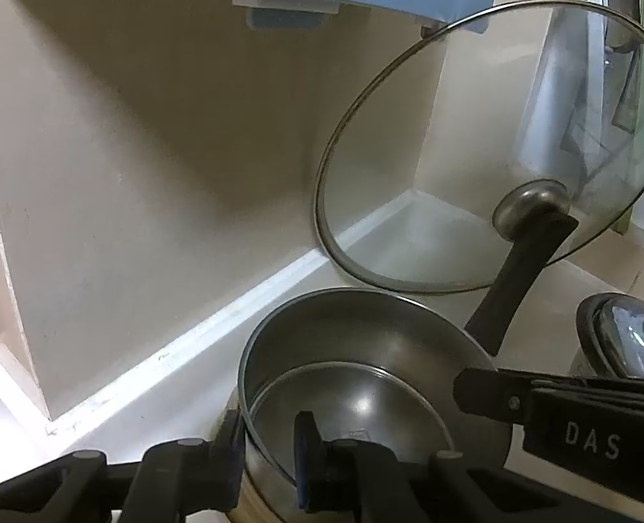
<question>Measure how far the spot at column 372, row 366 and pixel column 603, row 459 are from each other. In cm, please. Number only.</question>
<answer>13.9</answer>
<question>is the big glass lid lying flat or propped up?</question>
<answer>propped up on its edge</answer>
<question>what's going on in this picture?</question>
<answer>a black gripper is in front of a shiny steel pot on a pale surface in a corner, with a large clear glass lid standing behind it.</answer>
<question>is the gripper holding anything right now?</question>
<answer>it doesn't look like it's gripping anything, its black jaws are just spread apart at the bottom of the view.</answer>
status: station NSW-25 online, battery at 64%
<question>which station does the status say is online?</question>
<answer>NSW-25</answer>
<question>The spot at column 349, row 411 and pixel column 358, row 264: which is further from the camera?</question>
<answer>pixel column 358, row 264</answer>
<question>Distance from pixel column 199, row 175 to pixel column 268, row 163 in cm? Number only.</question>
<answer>6.0</answer>
